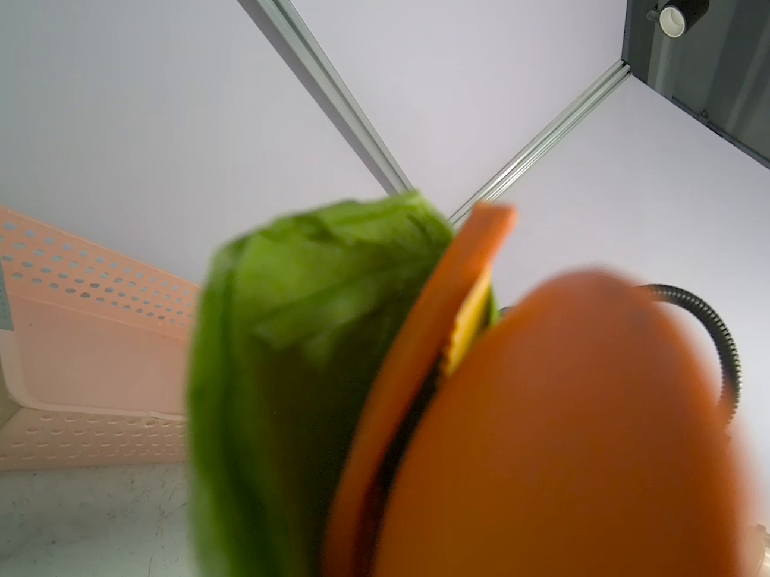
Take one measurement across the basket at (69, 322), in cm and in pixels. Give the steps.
True span ≈ 21.5 cm
Opposite edges: (66, 232), (79, 466)
Span in the image = sqrt((79 - 66)^2 + (466 - 232)^2) = 234 px
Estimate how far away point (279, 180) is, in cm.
62.5
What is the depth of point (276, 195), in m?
0.639
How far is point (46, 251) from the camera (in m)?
0.391
